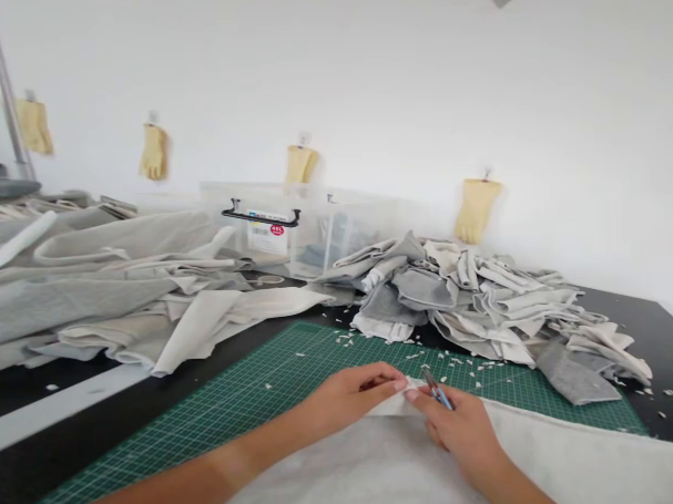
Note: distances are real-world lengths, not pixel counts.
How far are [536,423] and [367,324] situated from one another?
36.3cm

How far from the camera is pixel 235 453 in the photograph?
313mm

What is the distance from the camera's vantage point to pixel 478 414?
33.5 cm

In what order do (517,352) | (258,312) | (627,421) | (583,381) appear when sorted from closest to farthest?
(627,421) → (583,381) → (517,352) → (258,312)

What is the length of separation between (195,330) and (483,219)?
40.20 inches

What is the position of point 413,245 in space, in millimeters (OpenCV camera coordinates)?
(178, -20, 757)

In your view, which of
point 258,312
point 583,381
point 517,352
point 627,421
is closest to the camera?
point 627,421

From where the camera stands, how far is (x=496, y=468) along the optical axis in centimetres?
26.7

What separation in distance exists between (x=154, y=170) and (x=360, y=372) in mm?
2009

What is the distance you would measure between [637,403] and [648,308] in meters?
0.724

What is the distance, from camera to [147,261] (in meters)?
0.731

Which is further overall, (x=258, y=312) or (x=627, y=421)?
(x=258, y=312)

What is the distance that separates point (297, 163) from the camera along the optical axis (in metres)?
1.506

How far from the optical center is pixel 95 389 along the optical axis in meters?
0.496

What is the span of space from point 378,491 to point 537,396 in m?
0.304

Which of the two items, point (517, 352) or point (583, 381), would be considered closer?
point (583, 381)

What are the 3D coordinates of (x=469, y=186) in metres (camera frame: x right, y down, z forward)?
(0.497, -0.330, 1.221)

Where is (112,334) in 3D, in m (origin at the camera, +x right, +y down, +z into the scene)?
(-0.302, 0.158, 0.567)

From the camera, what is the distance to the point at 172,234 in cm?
86.7

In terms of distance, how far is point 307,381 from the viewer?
50.1 centimetres

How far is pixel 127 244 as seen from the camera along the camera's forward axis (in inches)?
31.52

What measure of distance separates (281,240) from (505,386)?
0.674 m
